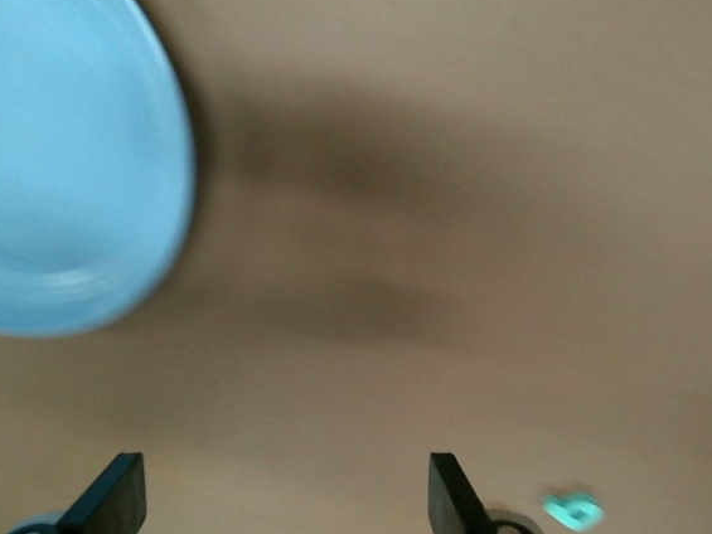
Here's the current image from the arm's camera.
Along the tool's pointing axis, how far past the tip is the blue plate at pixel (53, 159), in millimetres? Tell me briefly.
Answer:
Close to 74 millimeters.
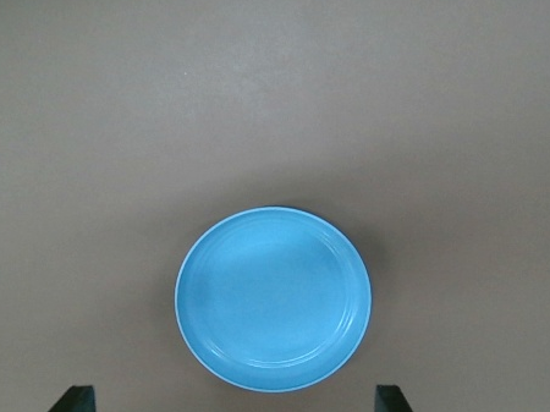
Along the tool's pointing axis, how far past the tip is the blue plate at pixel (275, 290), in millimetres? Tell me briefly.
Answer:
Close to 328 millimeters.
